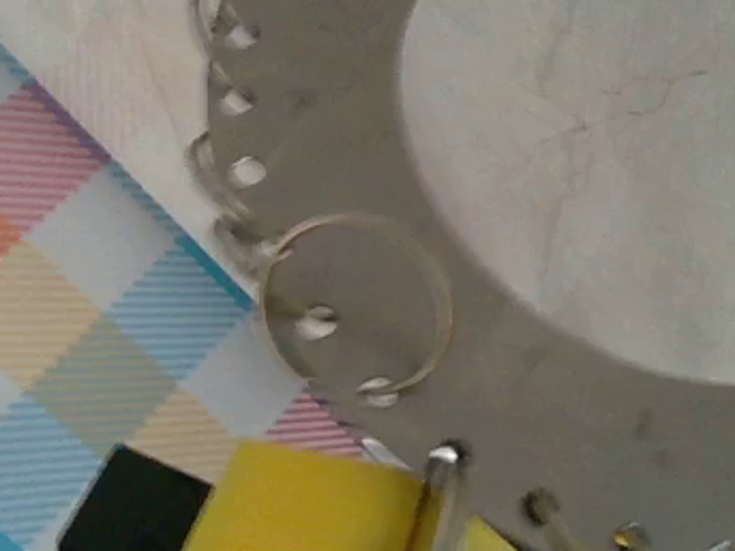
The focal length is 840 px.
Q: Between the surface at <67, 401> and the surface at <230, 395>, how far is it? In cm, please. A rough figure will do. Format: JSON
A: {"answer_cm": 14}
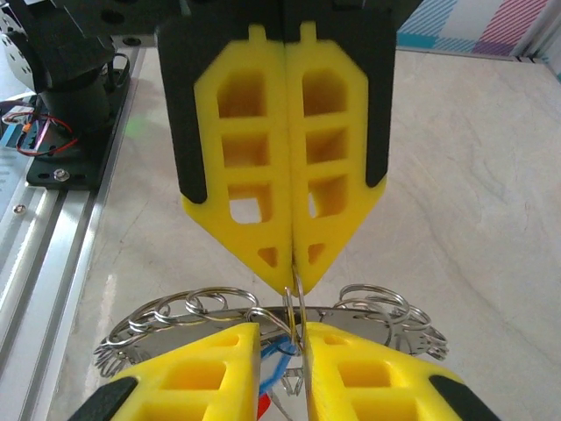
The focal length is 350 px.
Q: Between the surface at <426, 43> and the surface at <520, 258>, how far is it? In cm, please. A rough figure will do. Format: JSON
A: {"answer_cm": 50}
